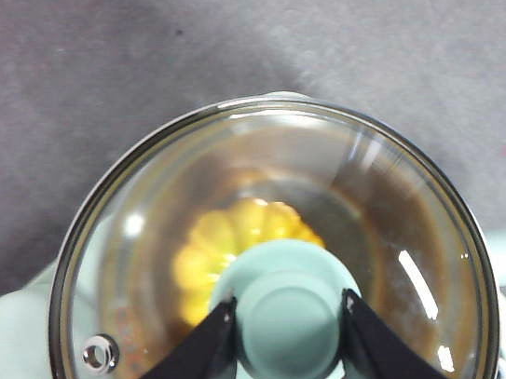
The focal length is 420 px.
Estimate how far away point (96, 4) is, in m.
0.319
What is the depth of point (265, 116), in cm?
15.6
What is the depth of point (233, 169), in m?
0.161
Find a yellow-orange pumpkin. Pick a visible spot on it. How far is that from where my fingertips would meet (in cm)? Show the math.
Where the fingertips would meet: pixel (292, 306), depth ≈ 12.3 cm
Yellow-orange pumpkin: pixel (227, 243), depth ≈ 16.5 cm
Ahead = object depth - fingertip depth = 16.5 - 12.3 = 4.2 cm
Right of the fingertips ≈ -2.5 cm
Down from the fingertips ≈ -1.5 cm
Straight-line distance = sqrt(ahead^2 + right^2 + down^2) = sqrt(4.2^2 + (-2.5)^2 + (-1.5)^2) = 5.1 cm
